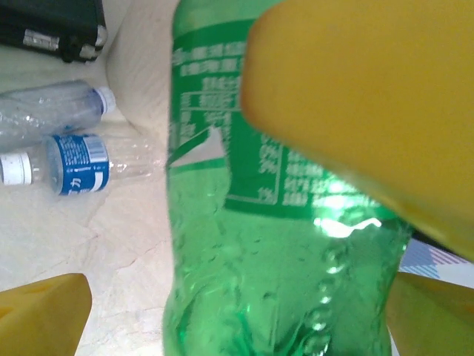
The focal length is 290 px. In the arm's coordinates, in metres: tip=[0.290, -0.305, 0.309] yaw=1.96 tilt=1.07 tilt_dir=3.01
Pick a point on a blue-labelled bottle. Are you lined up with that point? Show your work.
Blue-labelled bottle: pixel (74, 163)
Going straight down, the gripper lands at: (40, 301)
Offset right in the image ≈ -0.013 m, ignoring height (the point only appears right of the landing spot because of the viewpoint)
Offset up in the image ≈ 0.122 m
Image right, in the arm's axes = (cos(yaw), sin(yaw)) = (cos(1.96), sin(1.96)) = (-0.379, 0.925)
Image up, in the arm's axes = (-sin(yaw), cos(yaw)) = (-0.925, -0.379)
Move = offset right × image right + offset up × image up = -0.013 × (-0.379, 0.925) + 0.122 × (-0.925, -0.379) = (-0.108, -0.058) m
Target = tip + move = (0.290, -0.305) + (-0.108, -0.058) = (0.182, -0.363) m
Distance to move = √((-0.108)² + (-0.058)²) = 0.123 m
Lined up (within 0.02 m)? 0.123 ≥ 0.02, so no
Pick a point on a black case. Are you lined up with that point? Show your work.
Black case: pixel (52, 30)
Going straight down, the gripper lands at: (40, 301)
Offset right in the image ≈ -0.064 m, ignoring height (the point only appears right of the landing spot because of the viewpoint)
Offset up in the image ≈ 0.266 m
Image right, in the arm's axes = (cos(yaw), sin(yaw)) = (cos(1.96), sin(1.96)) = (-0.379, 0.925)
Image up, in the arm's axes = (-sin(yaw), cos(yaw)) = (-0.925, -0.379)
Move = offset right × image right + offset up × image up = -0.064 × (-0.379, 0.925) + 0.266 × (-0.925, -0.379) = (-0.222, -0.160) m
Target = tip + move = (0.290, -0.305) + (-0.222, -0.160) = (0.068, -0.465) m
Distance to move = √((-0.222)² + (-0.160)²) = 0.274 m
Lined up (within 0.02 m)? 0.274 ≥ 0.02, so no
